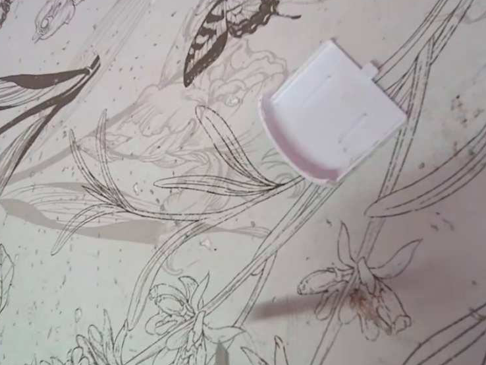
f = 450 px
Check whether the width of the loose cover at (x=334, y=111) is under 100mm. Yes
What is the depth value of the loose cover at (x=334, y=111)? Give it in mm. 178mm
